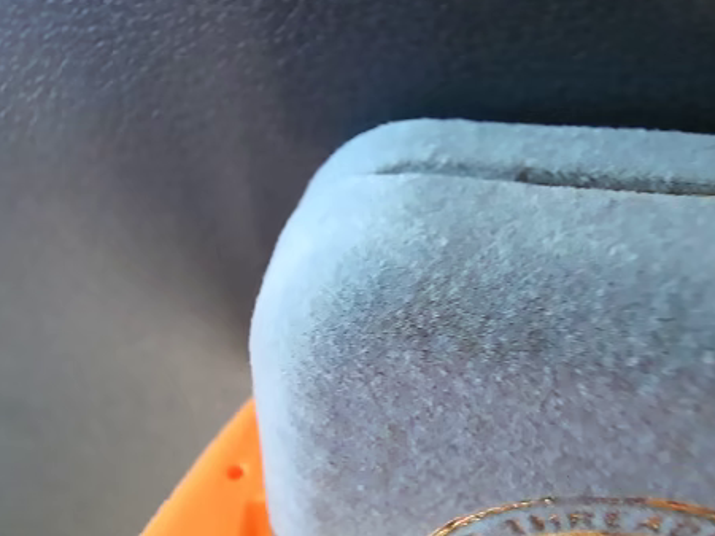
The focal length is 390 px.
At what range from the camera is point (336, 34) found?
0.07 meters

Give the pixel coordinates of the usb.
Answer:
[507, 395]

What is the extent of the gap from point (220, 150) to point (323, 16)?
32 millimetres

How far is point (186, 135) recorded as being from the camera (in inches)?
2.95

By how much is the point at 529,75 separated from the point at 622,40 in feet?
0.05

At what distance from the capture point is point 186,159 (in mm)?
77

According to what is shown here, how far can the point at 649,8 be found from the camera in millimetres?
64

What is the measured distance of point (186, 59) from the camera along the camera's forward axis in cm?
6.8

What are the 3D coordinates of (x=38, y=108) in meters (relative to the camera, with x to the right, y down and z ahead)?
(-0.067, -0.033, 0.072)

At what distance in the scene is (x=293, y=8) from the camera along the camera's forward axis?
65mm

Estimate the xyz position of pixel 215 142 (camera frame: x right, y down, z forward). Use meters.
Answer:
(-0.029, -0.026, 0.076)

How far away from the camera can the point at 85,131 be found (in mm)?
74

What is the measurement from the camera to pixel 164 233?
8.5 centimetres
